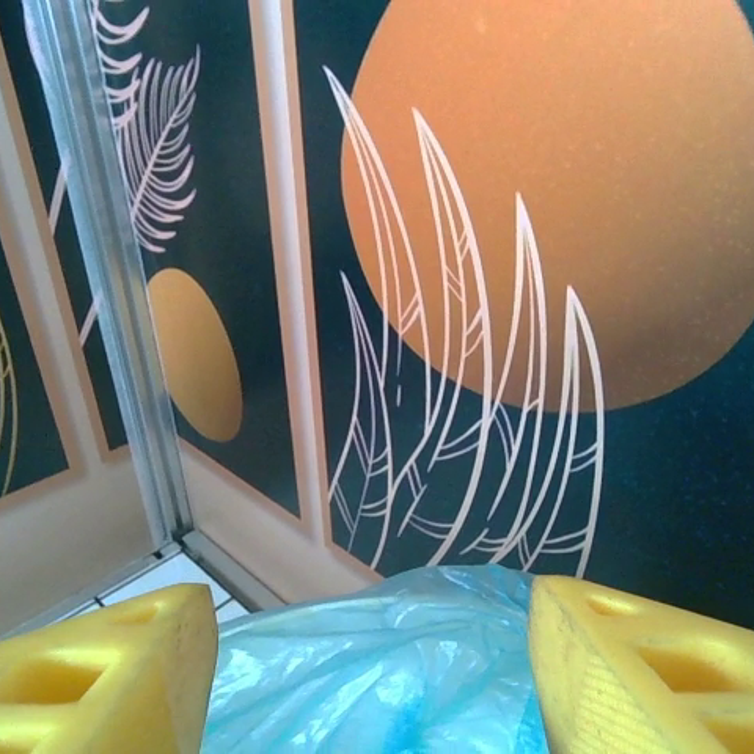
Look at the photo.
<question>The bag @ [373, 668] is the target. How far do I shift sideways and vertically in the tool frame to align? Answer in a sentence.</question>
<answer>To line the gripper up with the bag @ [373, 668] in its own frame, it should move 0.4 centimetres to the right and 11.8 centimetres down.</answer>
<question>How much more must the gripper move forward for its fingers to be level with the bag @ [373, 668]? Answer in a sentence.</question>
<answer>Measured along the approach axis, the fingertips are short of the bag @ [373, 668] by 8.5 centimetres.</answer>
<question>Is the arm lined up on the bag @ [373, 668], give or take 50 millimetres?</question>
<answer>no</answer>
